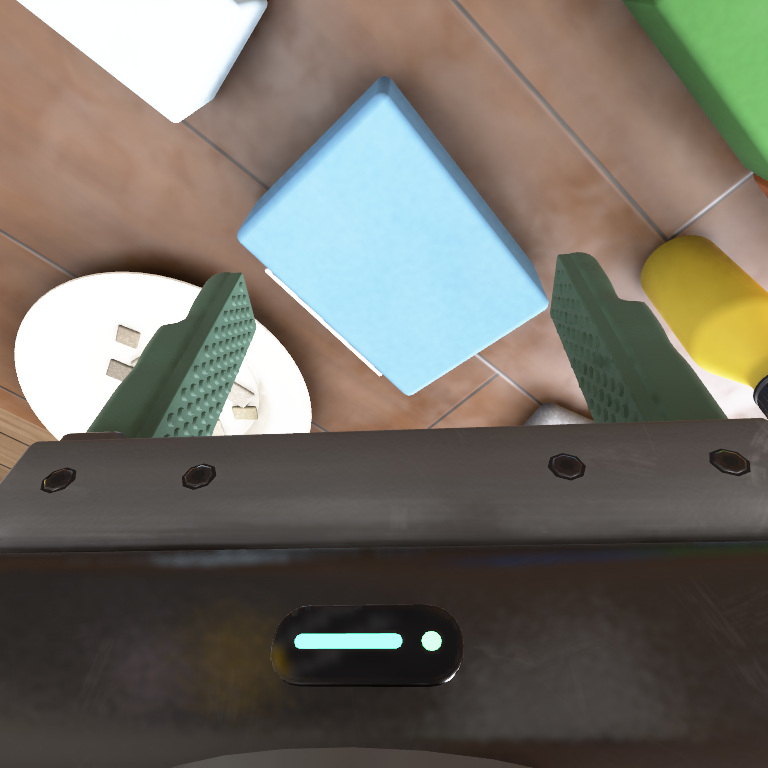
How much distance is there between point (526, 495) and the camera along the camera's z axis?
6.8 centimetres

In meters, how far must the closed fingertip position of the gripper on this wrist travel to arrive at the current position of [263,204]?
0.16

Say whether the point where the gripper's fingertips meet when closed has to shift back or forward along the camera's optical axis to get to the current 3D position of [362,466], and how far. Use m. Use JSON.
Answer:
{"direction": "back", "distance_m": 0.088}

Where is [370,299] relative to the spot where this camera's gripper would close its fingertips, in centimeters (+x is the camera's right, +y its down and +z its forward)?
(-1.2, -2.2, 14.8)

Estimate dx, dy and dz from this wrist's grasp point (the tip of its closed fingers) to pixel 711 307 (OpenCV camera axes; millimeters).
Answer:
(166, -12, 116)

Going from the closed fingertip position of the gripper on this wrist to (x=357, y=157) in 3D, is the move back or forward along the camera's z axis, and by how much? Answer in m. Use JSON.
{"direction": "forward", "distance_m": 0.100}

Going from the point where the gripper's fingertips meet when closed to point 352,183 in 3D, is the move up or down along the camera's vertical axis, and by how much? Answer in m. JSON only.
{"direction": "up", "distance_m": 0.074}

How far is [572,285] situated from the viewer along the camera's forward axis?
13.8 cm

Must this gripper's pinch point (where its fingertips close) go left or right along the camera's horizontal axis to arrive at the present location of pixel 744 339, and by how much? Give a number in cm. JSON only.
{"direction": "right", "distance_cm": 17.3}

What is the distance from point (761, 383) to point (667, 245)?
0.396 ft

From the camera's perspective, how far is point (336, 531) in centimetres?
6.5

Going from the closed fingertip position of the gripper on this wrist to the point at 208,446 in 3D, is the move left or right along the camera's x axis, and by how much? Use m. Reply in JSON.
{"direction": "left", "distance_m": 0.031}

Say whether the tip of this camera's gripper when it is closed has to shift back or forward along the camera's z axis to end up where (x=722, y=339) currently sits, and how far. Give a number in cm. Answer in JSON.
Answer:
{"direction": "forward", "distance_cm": 10.8}

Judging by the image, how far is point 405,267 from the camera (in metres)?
0.30

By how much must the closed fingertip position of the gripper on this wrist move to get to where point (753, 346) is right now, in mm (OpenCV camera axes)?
(175, 9, 97)

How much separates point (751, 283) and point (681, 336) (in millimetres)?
42

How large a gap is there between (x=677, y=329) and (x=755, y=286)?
0.136 feet

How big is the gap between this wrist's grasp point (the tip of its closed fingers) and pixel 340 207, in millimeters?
135

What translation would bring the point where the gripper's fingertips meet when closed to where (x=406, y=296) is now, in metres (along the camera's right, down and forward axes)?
(0.009, -0.023, 0.146)

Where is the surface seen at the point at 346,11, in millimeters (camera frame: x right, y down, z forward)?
(-19, -189, 269)
